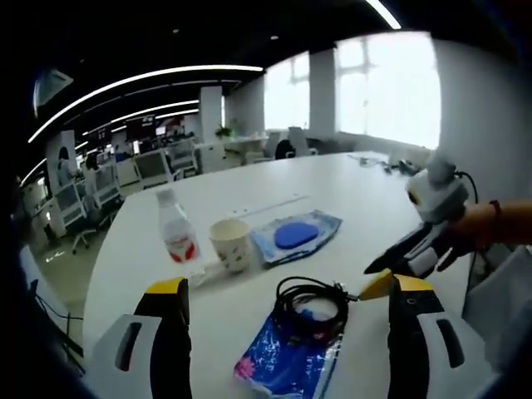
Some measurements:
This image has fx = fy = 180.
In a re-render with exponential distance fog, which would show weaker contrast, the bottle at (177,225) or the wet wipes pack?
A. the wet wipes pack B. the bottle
A.
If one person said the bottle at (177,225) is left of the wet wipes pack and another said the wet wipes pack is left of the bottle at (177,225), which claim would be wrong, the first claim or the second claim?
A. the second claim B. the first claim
A.
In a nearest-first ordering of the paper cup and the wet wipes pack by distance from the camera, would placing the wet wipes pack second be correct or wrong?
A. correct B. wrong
A.
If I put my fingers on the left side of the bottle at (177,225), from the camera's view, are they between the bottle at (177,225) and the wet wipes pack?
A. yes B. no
B.
